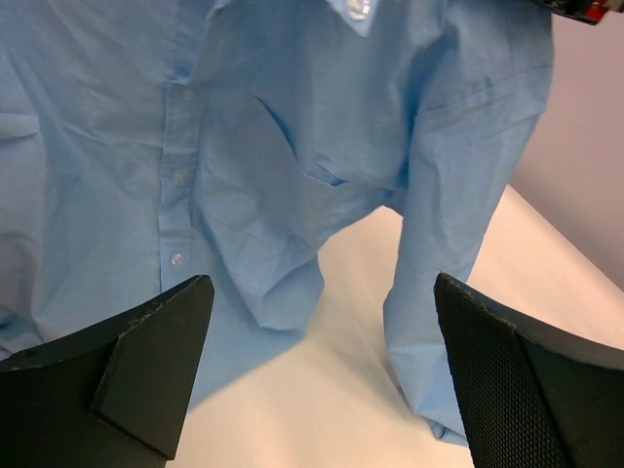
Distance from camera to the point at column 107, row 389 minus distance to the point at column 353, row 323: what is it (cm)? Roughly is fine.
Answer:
-43 centimetres
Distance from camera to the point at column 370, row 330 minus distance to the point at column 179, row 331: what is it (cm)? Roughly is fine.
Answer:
40 centimetres
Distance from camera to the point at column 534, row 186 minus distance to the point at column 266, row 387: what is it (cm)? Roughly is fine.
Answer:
49 centimetres
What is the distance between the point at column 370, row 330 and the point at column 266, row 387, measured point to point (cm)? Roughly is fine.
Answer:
16 centimetres
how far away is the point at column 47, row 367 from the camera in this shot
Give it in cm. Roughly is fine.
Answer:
6 centimetres
